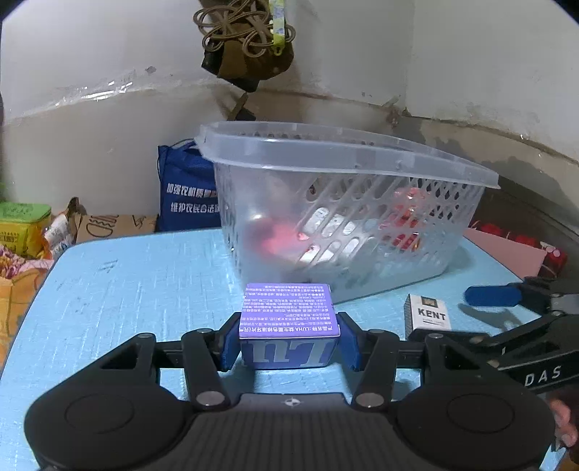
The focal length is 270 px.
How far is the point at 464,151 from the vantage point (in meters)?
0.956

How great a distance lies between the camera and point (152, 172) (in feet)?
2.830

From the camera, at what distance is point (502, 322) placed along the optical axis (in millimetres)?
209

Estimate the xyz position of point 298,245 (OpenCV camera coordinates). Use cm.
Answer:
(0.6, -0.8, 17.6)

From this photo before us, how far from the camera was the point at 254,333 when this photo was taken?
0.130 metres

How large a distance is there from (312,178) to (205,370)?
110mm

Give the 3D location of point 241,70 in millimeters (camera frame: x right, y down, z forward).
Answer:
(-139, -541, 644)

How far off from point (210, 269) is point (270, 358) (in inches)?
5.27

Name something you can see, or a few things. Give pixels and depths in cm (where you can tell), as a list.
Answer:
- clear basket (347, 159)
- purple box (289, 319): 13.9 cm

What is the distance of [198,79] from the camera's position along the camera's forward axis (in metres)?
0.769

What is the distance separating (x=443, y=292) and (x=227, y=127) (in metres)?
0.288

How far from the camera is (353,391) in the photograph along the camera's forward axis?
0.491ft

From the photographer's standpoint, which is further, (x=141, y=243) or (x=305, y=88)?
(x=305, y=88)

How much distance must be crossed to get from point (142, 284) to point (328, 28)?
47.29 inches

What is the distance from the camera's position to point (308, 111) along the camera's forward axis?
1.012m

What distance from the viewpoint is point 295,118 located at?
3.304ft

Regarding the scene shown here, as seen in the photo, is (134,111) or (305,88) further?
(305,88)

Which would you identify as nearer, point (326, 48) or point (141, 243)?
point (141, 243)
